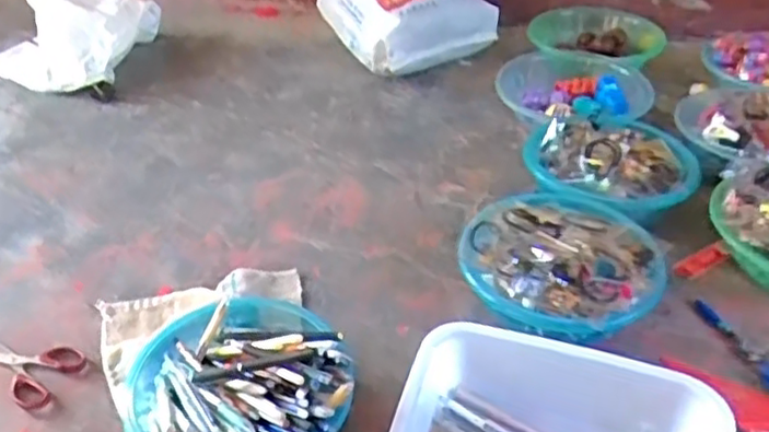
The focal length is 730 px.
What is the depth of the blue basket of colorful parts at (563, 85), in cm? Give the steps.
Edges: (495, 86), (653, 87)
Real size ≈ 26.5 cm
Size in pixels = √((653 − 495)² + (87 − 86)²) = 158 px
Distance = focal length × real size ÷ size in pixels = 730 × 26.5 ÷ 158 = 122.4 cm
